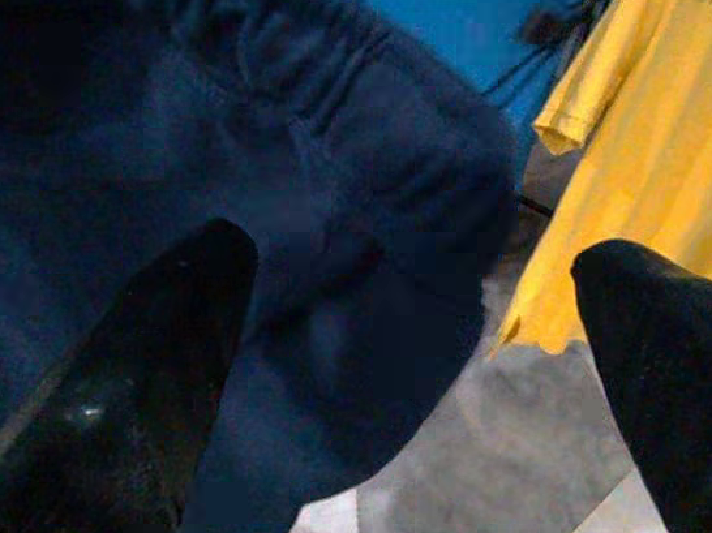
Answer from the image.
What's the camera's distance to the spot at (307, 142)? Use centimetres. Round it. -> 10 centimeters
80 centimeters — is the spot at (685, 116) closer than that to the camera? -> yes
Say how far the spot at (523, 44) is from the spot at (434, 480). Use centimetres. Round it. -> 69 centimeters
